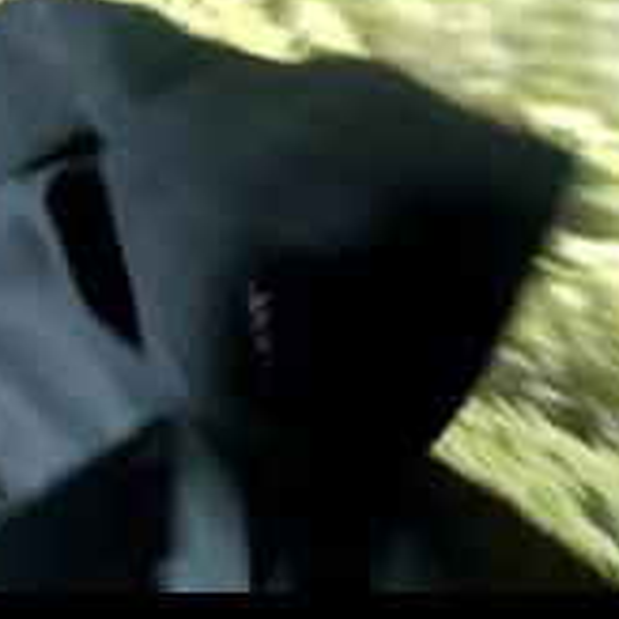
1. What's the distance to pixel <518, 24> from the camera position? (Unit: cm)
About 11.7 cm.
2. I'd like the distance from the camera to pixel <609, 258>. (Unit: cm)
About 12.5 cm.
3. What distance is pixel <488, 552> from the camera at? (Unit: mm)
About 111 mm.
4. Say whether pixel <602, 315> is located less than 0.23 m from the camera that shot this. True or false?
True.
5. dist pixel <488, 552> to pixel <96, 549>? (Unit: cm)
About 5.0 cm.
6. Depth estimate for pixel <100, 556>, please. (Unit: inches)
About 4.2 in.
